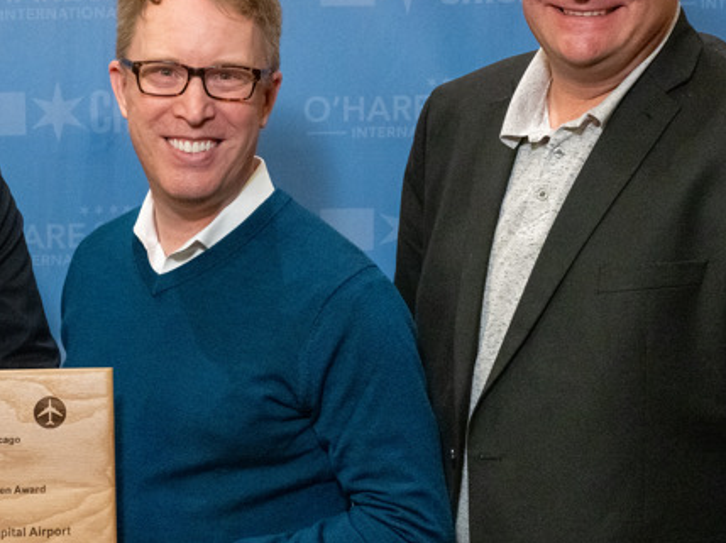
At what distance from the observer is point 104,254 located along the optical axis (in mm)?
1674

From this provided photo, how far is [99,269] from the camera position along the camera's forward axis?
1.67m

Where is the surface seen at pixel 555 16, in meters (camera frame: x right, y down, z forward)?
(0.25, -0.34, 1.64)

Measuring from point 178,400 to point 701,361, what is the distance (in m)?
0.67

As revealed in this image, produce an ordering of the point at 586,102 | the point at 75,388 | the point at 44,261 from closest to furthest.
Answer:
the point at 75,388, the point at 586,102, the point at 44,261

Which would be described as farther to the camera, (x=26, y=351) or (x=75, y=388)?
(x=26, y=351)

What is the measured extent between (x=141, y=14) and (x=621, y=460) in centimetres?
85

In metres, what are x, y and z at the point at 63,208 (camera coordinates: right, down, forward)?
(-0.66, -0.14, 2.60)

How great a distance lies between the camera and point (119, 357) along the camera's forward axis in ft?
5.24

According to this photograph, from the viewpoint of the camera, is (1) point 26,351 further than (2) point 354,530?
Yes

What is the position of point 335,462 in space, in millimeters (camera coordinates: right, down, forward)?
(-36, 243, 1555)

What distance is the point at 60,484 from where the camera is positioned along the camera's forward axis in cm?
147

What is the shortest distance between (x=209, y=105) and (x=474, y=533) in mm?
692

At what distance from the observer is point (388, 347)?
60.2 inches

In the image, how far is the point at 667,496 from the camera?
1.64 meters

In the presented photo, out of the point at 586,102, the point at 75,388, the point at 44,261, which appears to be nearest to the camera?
the point at 75,388

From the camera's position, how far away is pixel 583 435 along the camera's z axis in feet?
5.32

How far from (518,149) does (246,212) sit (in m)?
0.44

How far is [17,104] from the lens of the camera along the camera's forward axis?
8.33 ft

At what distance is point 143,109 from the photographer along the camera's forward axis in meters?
1.53

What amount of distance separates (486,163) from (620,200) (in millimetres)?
253

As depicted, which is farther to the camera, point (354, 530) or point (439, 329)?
point (439, 329)

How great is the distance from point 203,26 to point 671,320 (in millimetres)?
698
